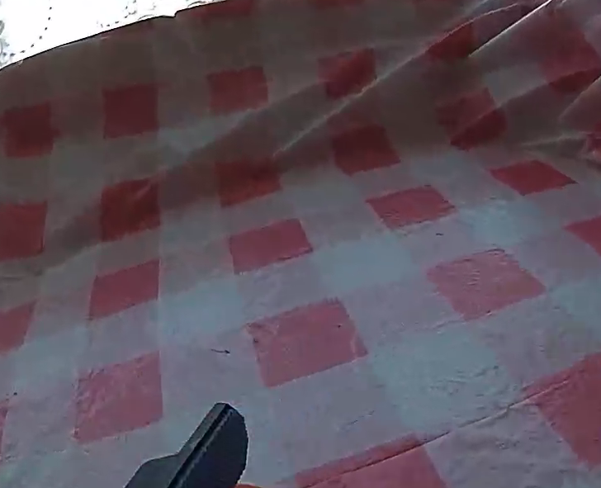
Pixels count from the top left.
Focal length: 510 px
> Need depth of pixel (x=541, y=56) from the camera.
Around 43.2 centimetres
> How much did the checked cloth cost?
The photo can't tell that.
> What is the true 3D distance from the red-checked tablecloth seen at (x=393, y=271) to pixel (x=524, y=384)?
Around 12.0 centimetres
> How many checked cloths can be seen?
There is one checked cloth.
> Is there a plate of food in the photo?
No, there isn't.
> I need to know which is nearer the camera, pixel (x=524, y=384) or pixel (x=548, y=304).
Pixel (x=524, y=384)
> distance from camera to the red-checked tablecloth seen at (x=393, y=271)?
Around 31.9 centimetres
